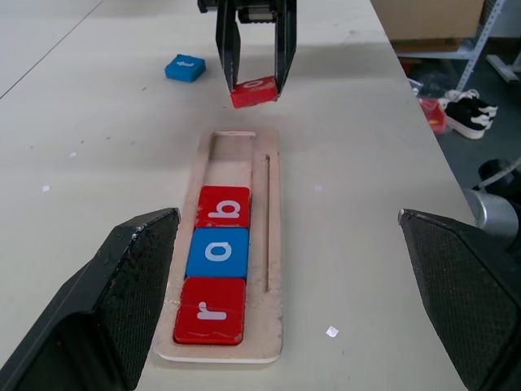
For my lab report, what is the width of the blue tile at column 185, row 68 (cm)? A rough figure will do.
approximately 3 cm

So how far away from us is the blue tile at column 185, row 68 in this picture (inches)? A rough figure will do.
approximately 12 in

